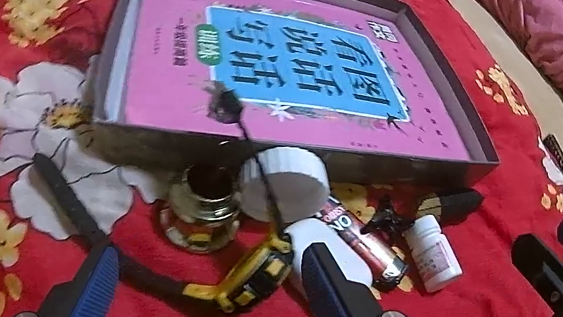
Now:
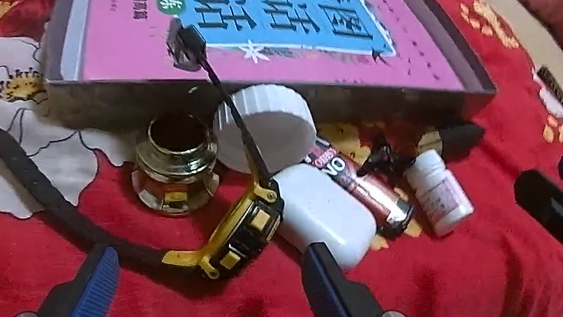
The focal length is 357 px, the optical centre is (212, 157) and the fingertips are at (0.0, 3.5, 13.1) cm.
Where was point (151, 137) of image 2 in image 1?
[185, 184]
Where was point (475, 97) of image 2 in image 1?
[479, 166]
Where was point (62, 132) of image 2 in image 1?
[103, 166]
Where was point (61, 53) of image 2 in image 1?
[106, 91]
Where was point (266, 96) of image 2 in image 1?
[289, 158]
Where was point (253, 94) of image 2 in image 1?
[277, 155]
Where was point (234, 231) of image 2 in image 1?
[250, 274]
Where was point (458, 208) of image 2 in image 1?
[448, 269]
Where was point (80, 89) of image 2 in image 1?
[124, 130]
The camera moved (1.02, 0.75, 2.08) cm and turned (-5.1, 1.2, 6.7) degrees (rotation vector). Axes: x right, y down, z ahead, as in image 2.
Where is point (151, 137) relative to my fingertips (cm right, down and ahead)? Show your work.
In image 1: (185, 184)
Lens distortion: small
Corrected for the turn = (185, 184) rotated by (5.1, -1.2, -6.7) degrees = (179, 156)
Disparity in x = 179 - 151 = 28 px
Pixels from centre = 179 - 212 = -33 px
Depth = (focal length · move right - pixels from centre · move ahead) / disparity = (357 · 1.02 - (-33) · 2.08) / 28 = (364.14 - (-68.64)) / 28 = 432.78 / 28 = 15.5 cm
Right of the camera = (x - centre x) · depth / focal length = (151 - 212) · 15.5 / 357 = -2.6 cm
Down from the camera = (y - centre y) · depth / focal length = (137 - 157) · 15.5 / 357 = -0.9 cm
From the fingertips = (right, down, depth) - fingertips = (-2.6, -0.9, 15.5) - (0.0, 3.5, 13.1) = (-2.6, -4.4, 2.4) cm
Would closing now pinch that exact spot? no
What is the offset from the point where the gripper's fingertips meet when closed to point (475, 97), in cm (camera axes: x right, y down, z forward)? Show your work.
In image 1: (479, 166)
Lens distortion: too large to triangulate
Estimated depth ≈ 20.2 cm
Right of the camera ≈ 18.9 cm
Down from the camera ≈ -4.3 cm
From the fingertips = (right, down, depth) - fingertips = (18.9, -4.3, 20.2) - (0.0, 3.5, 13.1) = (18.9, -7.8, 7.1) cm
Would closing now pinch that exact spot? no
